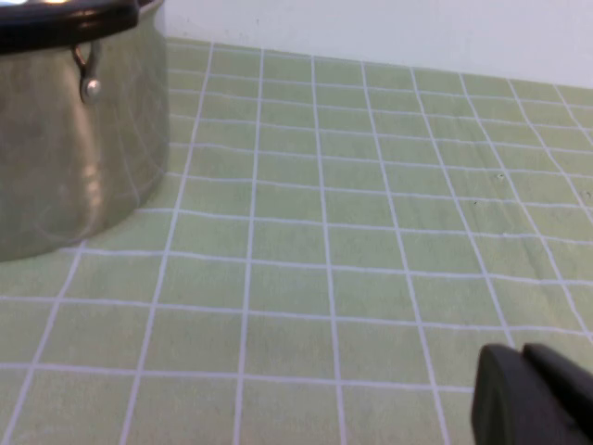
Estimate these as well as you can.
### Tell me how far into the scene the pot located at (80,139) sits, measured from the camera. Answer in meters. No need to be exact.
0.28

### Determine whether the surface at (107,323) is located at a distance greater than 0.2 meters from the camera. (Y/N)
Y.

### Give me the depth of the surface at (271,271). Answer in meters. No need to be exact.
0.33

